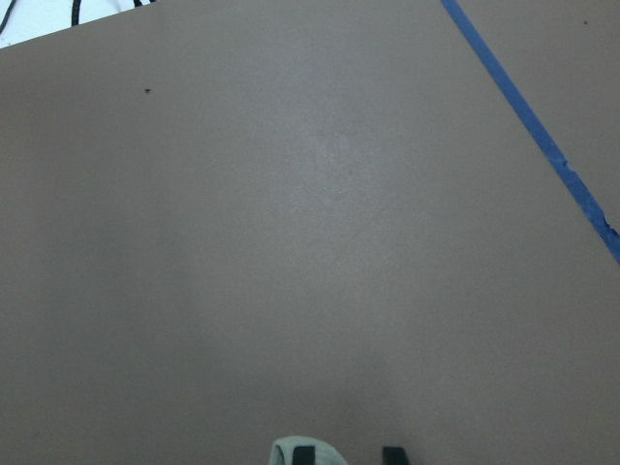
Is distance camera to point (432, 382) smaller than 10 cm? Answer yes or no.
No
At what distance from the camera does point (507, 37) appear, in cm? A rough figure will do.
The depth is 30 cm.
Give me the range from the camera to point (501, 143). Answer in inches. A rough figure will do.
Maybe 11 in.
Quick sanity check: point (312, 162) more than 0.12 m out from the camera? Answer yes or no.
Yes
